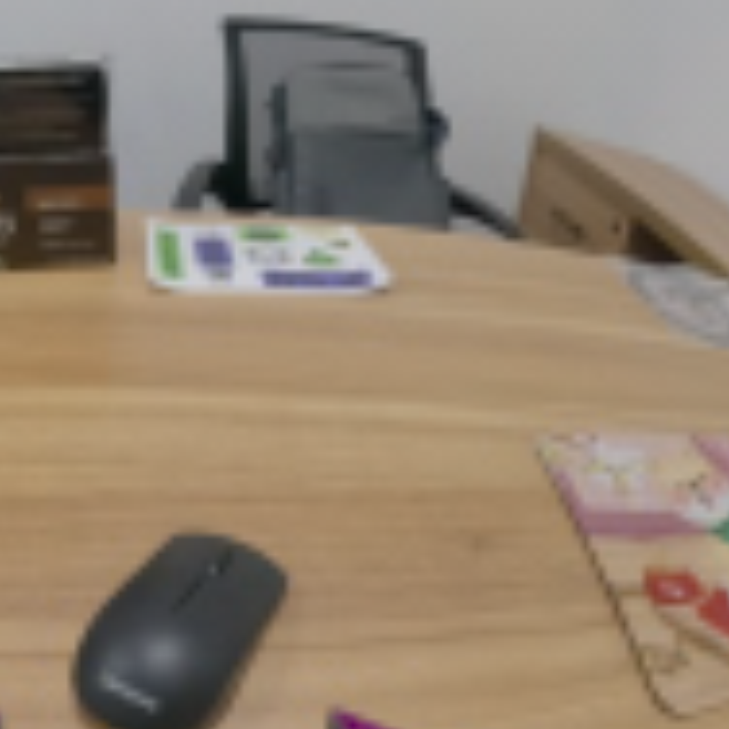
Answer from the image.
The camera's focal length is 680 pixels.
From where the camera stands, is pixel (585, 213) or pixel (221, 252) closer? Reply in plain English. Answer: Pixel (221, 252).
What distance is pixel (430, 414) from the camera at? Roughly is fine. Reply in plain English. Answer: Around 43 centimetres.
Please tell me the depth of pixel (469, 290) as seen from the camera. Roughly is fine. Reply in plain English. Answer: Roughly 60 centimetres from the viewpoint.
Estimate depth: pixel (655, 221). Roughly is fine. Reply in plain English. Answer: Depth: 110 centimetres.
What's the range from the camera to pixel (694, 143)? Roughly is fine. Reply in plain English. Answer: Close to 156 centimetres.
